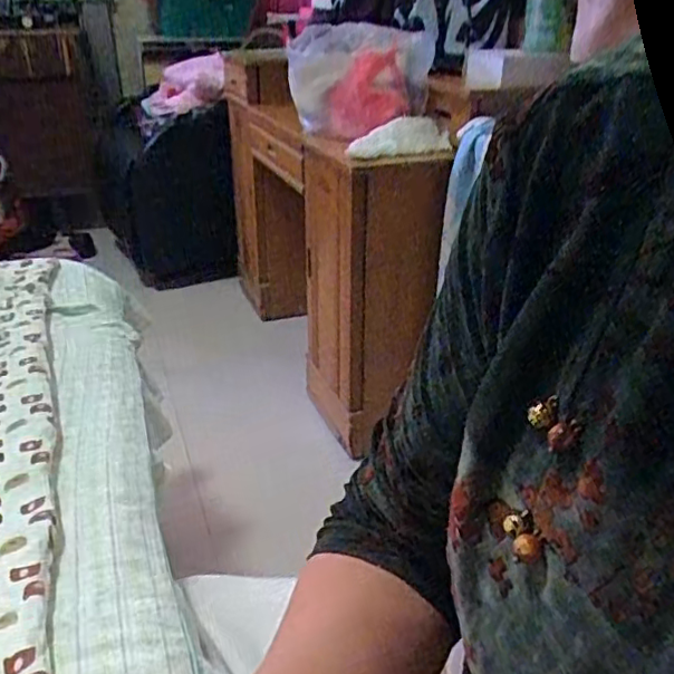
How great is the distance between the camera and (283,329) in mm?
2022

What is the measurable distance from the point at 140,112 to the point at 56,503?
1816mm

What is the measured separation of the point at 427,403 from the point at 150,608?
255 mm

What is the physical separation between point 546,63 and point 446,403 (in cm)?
94.4

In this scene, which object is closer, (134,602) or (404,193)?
(134,602)

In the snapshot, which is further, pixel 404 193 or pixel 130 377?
pixel 404 193

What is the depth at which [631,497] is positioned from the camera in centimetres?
21.3

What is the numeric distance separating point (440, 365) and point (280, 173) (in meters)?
1.477

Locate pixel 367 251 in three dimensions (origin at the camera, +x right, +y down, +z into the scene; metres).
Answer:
(0.055, -0.153, 1.206)

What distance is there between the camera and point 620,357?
0.222 meters

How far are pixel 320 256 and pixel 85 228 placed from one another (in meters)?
1.501

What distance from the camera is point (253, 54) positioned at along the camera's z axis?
1.521 metres

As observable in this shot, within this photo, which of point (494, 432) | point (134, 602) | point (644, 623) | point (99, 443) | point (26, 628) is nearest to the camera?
point (644, 623)

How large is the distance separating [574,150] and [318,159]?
106.4 cm

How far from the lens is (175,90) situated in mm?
1834

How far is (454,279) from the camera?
289mm

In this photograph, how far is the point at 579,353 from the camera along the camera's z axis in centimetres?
23.3

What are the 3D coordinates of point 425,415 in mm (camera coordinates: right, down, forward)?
(40, 36, 307)

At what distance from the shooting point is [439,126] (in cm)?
121.0

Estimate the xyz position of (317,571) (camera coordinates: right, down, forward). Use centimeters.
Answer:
(-1.0, 11.7, 33.5)

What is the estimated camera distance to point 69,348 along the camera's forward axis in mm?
728

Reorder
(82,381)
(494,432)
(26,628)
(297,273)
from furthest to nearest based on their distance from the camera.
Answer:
1. (297,273)
2. (82,381)
3. (26,628)
4. (494,432)

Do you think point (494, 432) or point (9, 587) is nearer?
point (494, 432)
